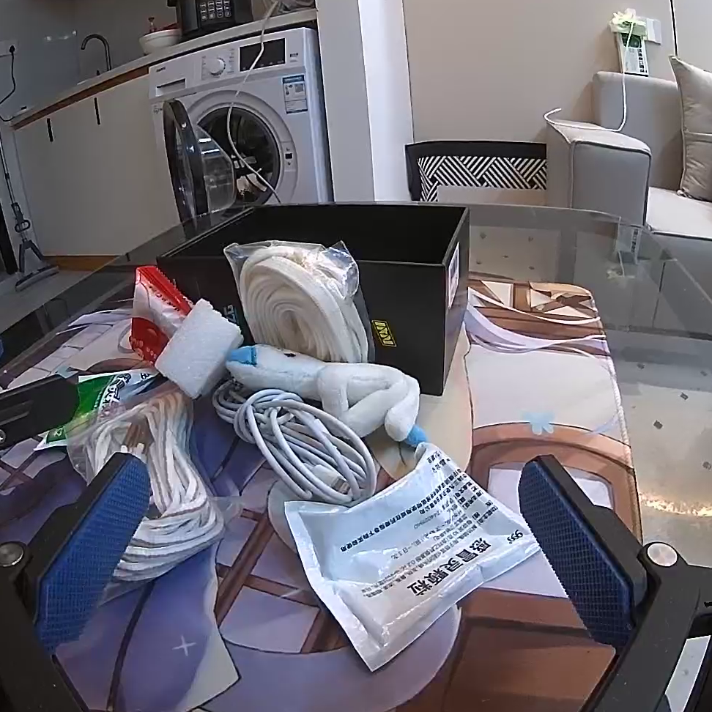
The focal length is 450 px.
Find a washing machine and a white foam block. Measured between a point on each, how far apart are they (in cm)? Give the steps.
Washing machine: pixel (275, 122), depth ≈ 119.2 cm
White foam block: pixel (205, 338), depth ≈ 18.4 cm
Difference in the image plane ≈ 62.5 cm
Depth difference = 119.2 - 18.4 = 100.8 cm
Straight-line distance = √(difference in the image plane² + depth difference²) = √(62.5² + 100.8²) = 118.6 cm
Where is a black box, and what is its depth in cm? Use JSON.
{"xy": [425, 248], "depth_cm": 31.4}
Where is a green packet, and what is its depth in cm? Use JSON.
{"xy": [99, 390], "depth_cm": 24.4}
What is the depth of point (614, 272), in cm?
38.5
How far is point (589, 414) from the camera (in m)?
0.204
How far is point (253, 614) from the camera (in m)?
0.135
